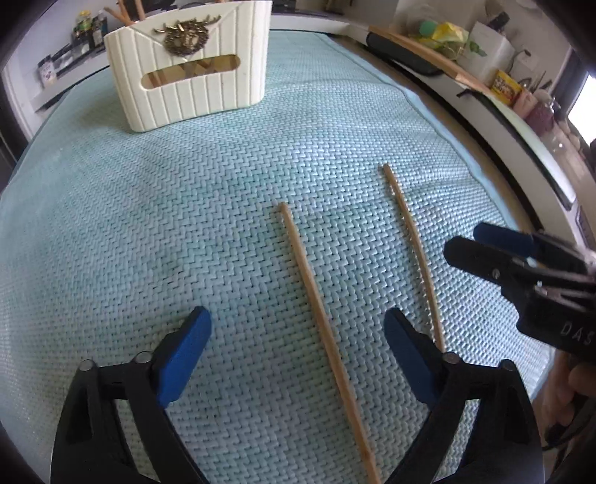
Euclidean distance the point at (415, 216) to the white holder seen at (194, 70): 9.4 inches
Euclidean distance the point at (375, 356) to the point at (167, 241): 5.9 inches
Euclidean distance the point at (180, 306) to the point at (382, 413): 5.4 inches
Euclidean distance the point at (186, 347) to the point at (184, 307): 1.7 inches
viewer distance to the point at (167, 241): 5.4 inches
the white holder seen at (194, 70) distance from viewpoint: 6.0 inches
